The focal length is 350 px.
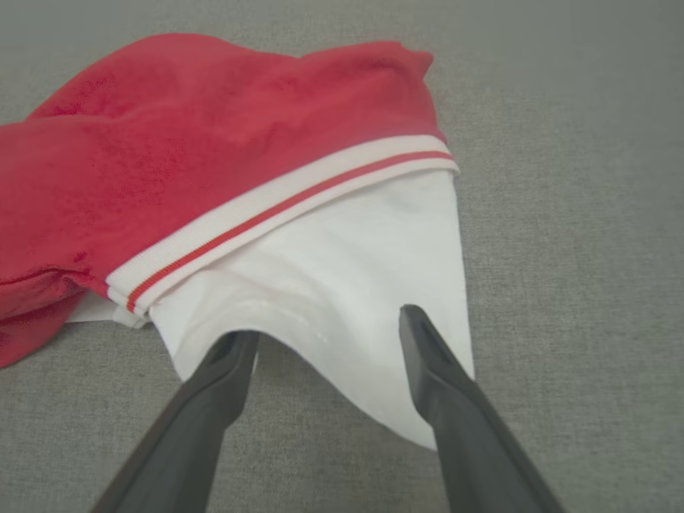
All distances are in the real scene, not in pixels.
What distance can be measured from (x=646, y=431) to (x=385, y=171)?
0.445ft

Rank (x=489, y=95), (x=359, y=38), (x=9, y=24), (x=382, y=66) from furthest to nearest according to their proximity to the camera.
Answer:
(x=9, y=24), (x=359, y=38), (x=489, y=95), (x=382, y=66)

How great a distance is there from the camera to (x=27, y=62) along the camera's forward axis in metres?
0.27

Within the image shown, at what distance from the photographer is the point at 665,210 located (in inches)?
6.15

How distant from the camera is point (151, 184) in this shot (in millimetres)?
134

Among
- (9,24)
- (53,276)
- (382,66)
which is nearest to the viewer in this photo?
(53,276)

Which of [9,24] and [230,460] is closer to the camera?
[230,460]

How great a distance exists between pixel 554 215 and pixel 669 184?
5.7 centimetres

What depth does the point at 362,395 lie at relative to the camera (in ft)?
0.39

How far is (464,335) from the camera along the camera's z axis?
13.5 cm

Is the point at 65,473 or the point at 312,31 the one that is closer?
the point at 65,473

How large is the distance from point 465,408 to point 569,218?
0.404 feet

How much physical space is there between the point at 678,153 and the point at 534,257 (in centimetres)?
9.5

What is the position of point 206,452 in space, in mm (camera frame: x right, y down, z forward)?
(-28, 40, 66)

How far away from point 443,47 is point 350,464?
22.6cm

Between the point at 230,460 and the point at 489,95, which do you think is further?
the point at 489,95

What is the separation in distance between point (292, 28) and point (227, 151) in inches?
5.91

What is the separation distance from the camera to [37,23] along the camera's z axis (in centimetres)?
31.0

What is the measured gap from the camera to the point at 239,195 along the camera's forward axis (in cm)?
13.7

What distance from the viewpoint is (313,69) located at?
0.527 feet

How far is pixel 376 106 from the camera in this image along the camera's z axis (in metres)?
0.16

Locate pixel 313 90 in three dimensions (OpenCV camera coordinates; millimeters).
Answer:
(-13, -73, 160)

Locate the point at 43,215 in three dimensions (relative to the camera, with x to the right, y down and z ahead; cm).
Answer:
(-11.3, -1.6, 12.6)
